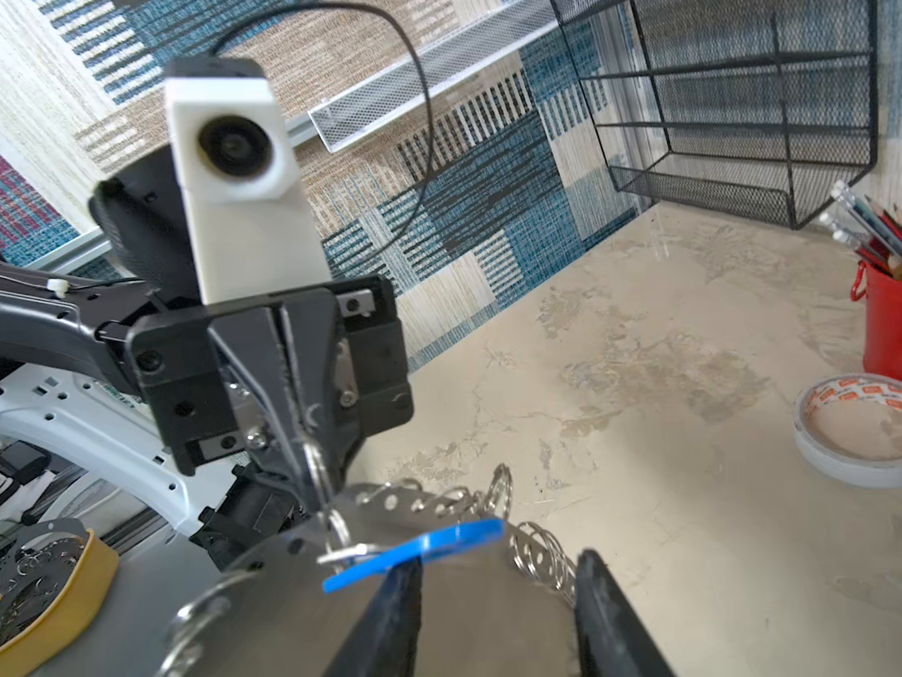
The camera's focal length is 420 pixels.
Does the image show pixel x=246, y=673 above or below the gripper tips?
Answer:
Pixel x=246, y=673 appears below the gripper tips in the image.
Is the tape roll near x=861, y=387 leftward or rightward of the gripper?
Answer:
To line up with the tape roll, the gripper must shift right.
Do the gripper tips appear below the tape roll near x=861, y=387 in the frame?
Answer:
Yes.
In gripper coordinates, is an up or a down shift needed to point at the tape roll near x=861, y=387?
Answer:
For pointing at the tape roll near x=861, y=387, the required vertical shift in gripper coordinates is down.
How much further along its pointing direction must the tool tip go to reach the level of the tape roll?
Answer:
The forward distance from the fingertips along the tool axis to the tape roll is 24.1 cm.
